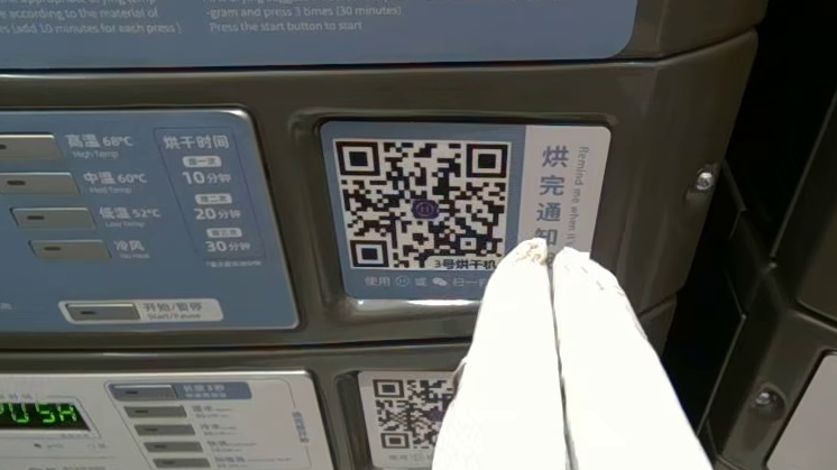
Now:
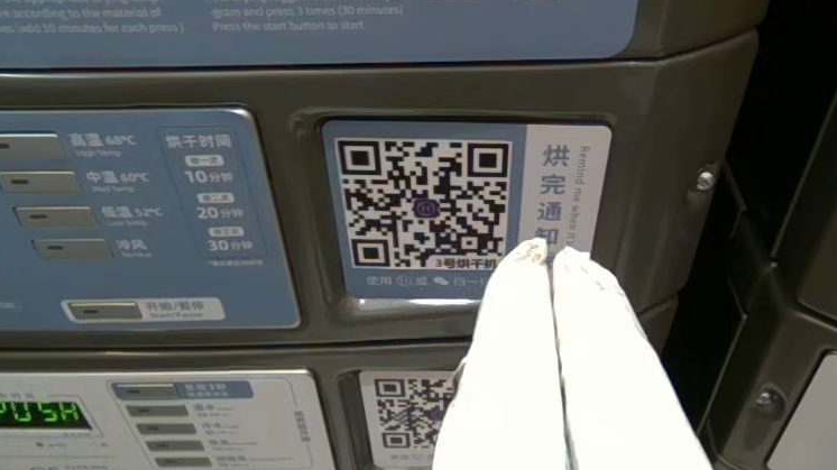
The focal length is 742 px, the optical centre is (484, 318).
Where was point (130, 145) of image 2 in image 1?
[127, 146]
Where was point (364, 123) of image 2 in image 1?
[362, 124]
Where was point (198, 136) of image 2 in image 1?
[195, 137]
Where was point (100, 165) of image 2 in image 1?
[97, 166]
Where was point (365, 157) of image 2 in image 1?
[363, 158]
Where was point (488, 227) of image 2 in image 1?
[487, 227]
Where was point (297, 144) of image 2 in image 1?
[296, 145]
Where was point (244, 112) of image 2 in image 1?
[241, 113]
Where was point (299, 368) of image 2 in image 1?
[297, 369]
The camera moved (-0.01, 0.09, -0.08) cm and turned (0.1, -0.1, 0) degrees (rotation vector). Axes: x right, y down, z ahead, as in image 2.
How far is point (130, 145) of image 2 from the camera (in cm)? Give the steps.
Match in image 1: (127, 146)
Lens distortion: small
Corrected for the turn = (127, 146) rotated by (-0.1, 0.1, 0) degrees = (129, 148)
Shift in y = 148 - 145 = 3 px, too small to triangulate
Depth by eye ~ 24.1 cm
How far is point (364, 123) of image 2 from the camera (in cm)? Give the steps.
Match in image 1: (362, 124)
Lens distortion: small
Corrected for the turn = (362, 124) rotated by (-0.1, 0.1, 0) degrees = (363, 125)
Shift in y = 125 - 123 = 2 px, too small to triangulate
Depth by eye ~ 24.3 cm
